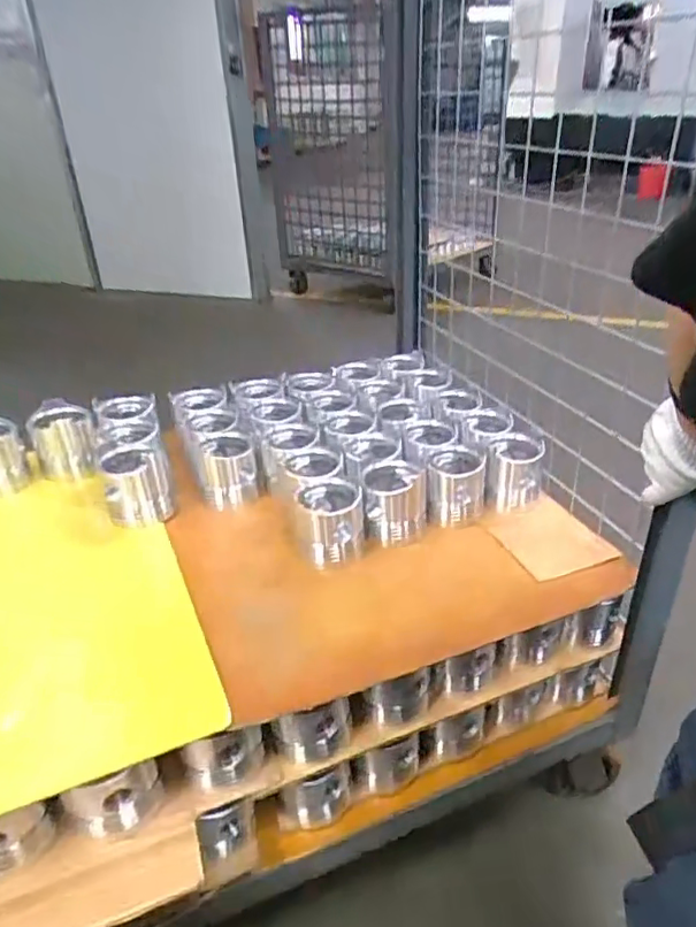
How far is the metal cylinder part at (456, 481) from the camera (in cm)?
89.9
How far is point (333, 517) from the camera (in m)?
0.78
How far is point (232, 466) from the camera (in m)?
0.88
